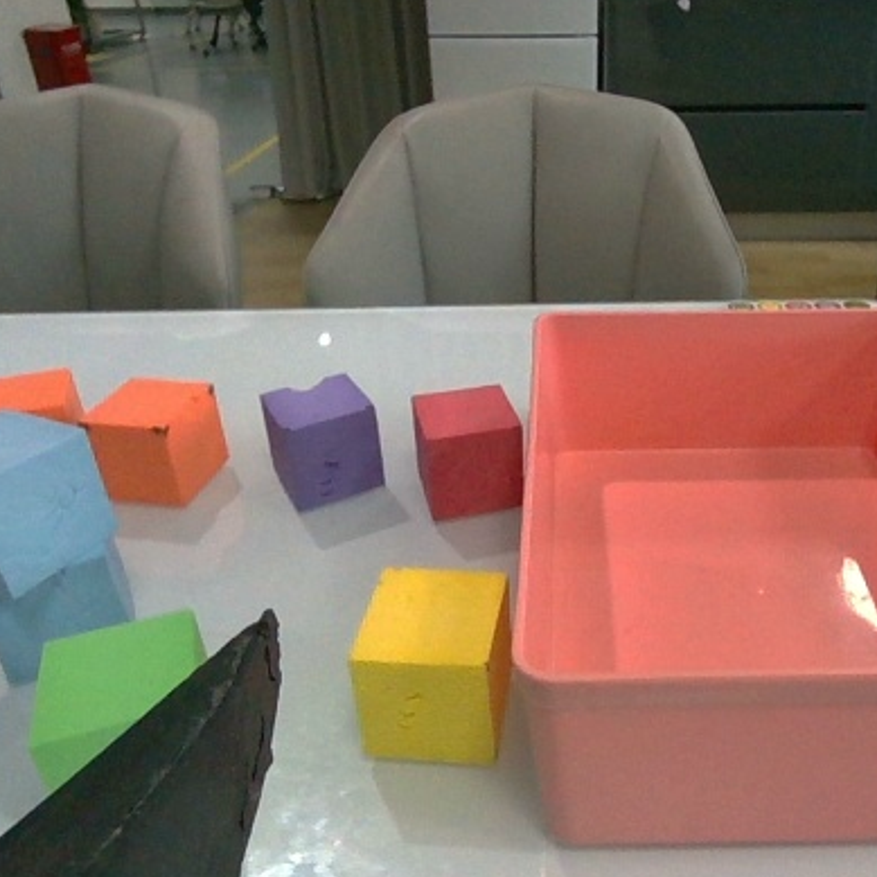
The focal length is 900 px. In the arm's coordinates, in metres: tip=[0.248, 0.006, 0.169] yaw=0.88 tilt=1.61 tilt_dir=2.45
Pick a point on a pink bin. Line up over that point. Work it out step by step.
Pink bin: at (812, 747)
Where the gripper would land: below the image
Offset right in the image ≈ 0.086 m
Offset up in the image ≈ 0.162 m
Image right, in the arm's axes = (cos(yaw), sin(yaw)) = (cos(0.88), sin(0.88)) = (0.637, 0.771)
Image up, in the arm's axes = (-sin(yaw), cos(yaw)) = (-0.771, 0.637)
Move = offset right * image right + offset up * image up = 0.086 * (0.637, 0.771) + 0.162 * (-0.771, 0.637) = (-0.070, 0.169) m
New position = tip + move = (0.248, 0.006) + (-0.070, 0.169) = (0.178, 0.175) m
Distance to move = sqrt((-0.070)^2 + 0.169^2) = 0.183 m
Lined up already (within 0.02 m)? 0.183 >= 0.02, so no
